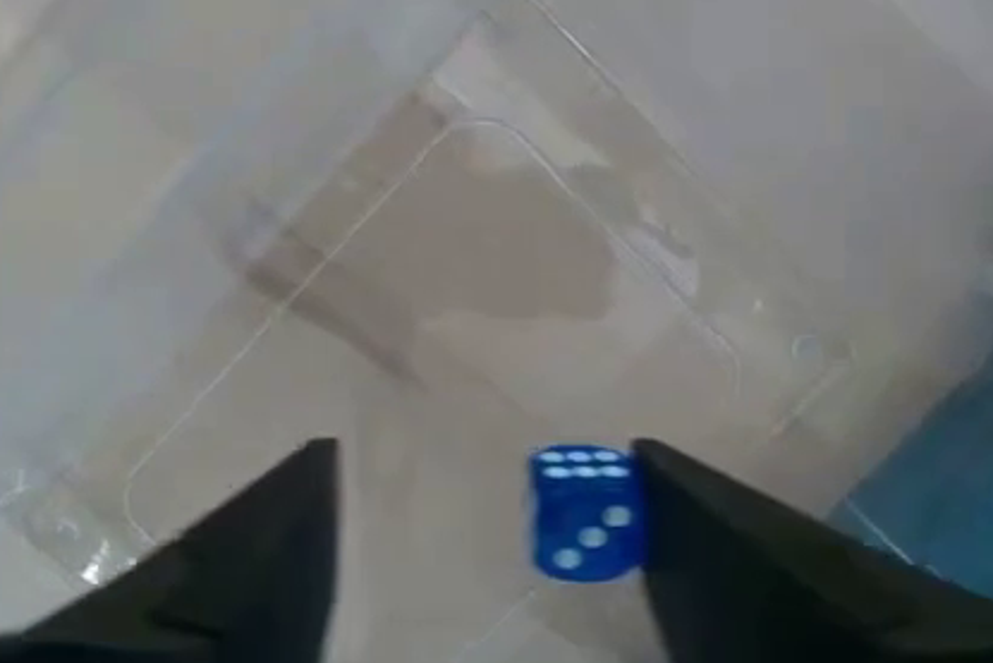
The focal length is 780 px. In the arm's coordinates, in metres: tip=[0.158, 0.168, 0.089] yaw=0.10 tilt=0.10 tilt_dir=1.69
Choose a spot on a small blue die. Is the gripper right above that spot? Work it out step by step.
Small blue die: at (592, 544)
Spot straight below the gripper: (461, 312)
Error right in the image ≈ 0.012 m
Error up in the image ≈ -0.004 m
Image right, in the arm's axes = (cos(yaw), sin(yaw)) = (cos(0.10), sin(0.10)) = (0.995, 0.100)
Image up, in the arm's axes = (-sin(yaw), cos(yaw)) = (-0.100, 0.995)
Move = error right × image right + error up × image up = 0.012 × (0.995, 0.100) + (-0.004) × (-0.100, 0.995) = (0.012, -0.003) m
New position = tip + move = (0.158, 0.168) + (0.012, -0.003) = (0.170, 0.165) m
Length of the move = √(0.012² + (-0.003)²) = 0.012 m
Lined up (within 0.02 m)? 0.012 < 0.02, so yes
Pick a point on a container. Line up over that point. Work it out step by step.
Container: at (453, 190)
Spot straight below the gripper: (461, 312)
Error right in the image ≈ -0.002 m
Error up in the image ≈ 0.031 m
Image right, in the arm's axes = (cos(yaw), sin(yaw)) = (cos(0.10), sin(0.10)) = (0.995, 0.100)
Image up, in the arm's axes = (-sin(yaw), cos(yaw)) = (-0.100, 0.995)
Move = error right × image right + error up × image up = -0.002 × (0.995, 0.100) + 0.031 × (-0.100, 0.995) = (-0.005, 0.031) m
New position = tip + move = (0.158, 0.168) + (-0.005, 0.031) = (0.153, 0.199) m
Length of the move = √((-0.005)² + 0.031²) = 0.031 m
Lined up before moving (within 0.02 m)? 0.031 ≥ 0.02, so no
